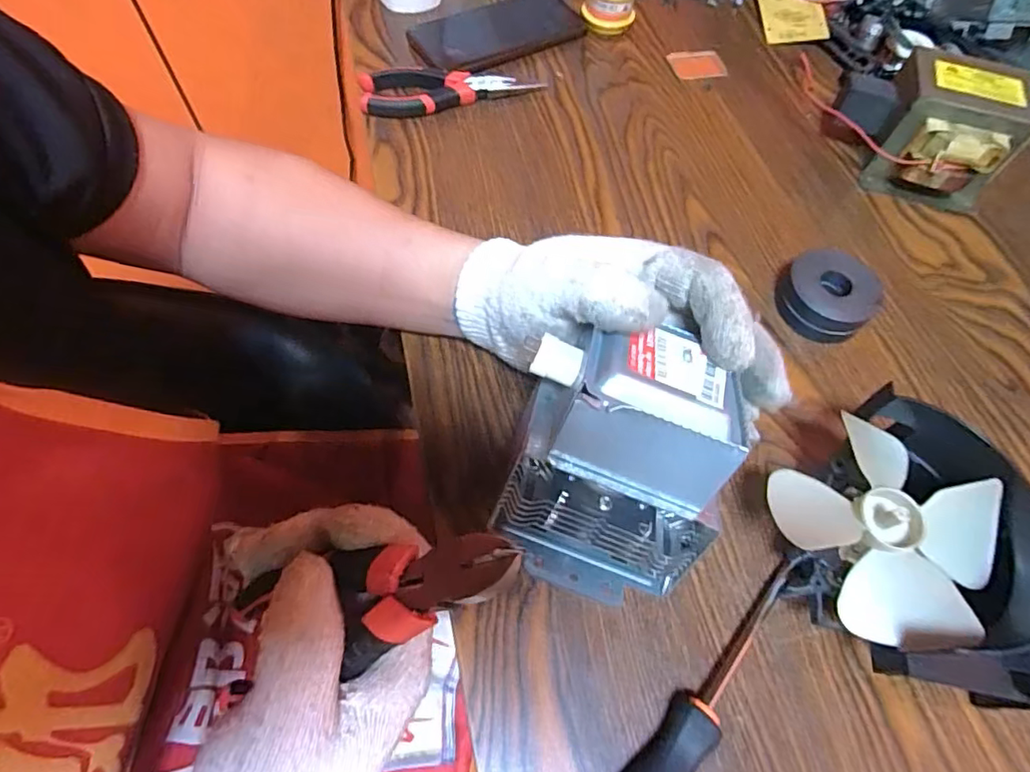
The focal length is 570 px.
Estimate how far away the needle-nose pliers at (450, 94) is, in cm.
50.2
